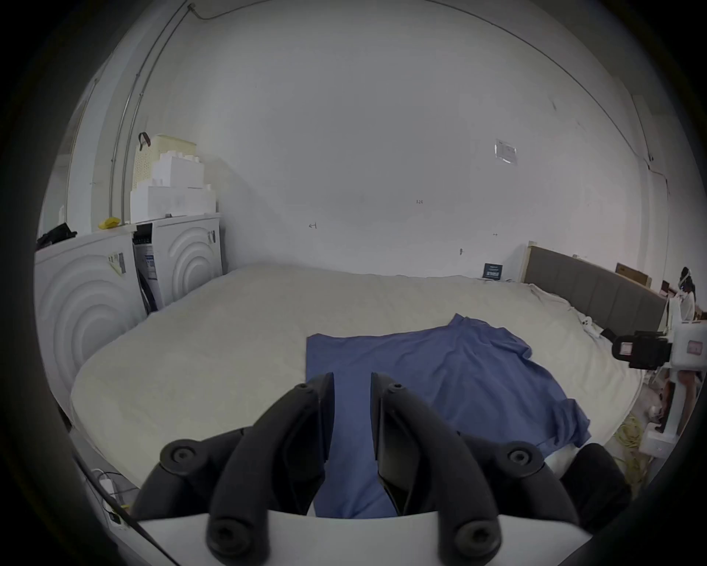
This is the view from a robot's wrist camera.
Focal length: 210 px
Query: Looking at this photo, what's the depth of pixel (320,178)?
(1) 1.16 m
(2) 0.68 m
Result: (1) 1.16 m
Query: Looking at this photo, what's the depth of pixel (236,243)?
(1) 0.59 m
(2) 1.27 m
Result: (2) 1.27 m
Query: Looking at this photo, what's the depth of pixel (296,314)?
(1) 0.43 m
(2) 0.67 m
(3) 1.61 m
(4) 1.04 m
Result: (2) 0.67 m
